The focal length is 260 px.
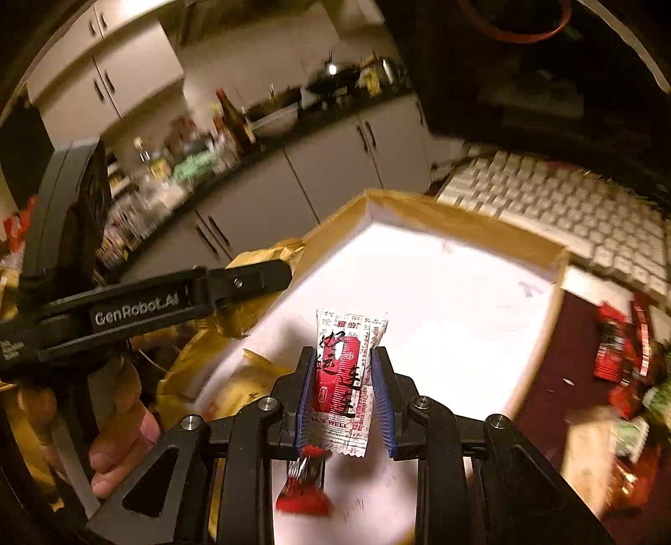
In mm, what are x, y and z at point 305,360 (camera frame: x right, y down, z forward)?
(-15, 31, 107)

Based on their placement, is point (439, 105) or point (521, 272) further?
point (439, 105)

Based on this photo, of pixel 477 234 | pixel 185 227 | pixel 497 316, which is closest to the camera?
pixel 497 316

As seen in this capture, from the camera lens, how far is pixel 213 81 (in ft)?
2.919

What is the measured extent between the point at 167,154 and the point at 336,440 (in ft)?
4.304

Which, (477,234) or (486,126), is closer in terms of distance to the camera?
(477,234)

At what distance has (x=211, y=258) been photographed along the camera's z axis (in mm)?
850

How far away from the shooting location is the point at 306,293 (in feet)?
0.878

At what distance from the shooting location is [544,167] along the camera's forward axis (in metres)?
0.214

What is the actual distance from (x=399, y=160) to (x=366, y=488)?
4.280ft

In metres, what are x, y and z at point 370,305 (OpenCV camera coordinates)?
(0.026, 0.016, 0.231)

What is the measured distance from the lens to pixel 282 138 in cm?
81.9

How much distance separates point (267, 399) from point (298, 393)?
0.011 meters

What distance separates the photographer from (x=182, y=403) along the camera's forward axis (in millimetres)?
203

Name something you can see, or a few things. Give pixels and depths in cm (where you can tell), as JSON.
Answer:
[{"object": "red-and-white sachet", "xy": [346, 377], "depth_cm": 11.7}, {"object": "white keyboard", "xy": [566, 210]}]

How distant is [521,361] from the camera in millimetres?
148

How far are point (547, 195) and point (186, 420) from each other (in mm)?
330

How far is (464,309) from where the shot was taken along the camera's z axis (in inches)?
7.67
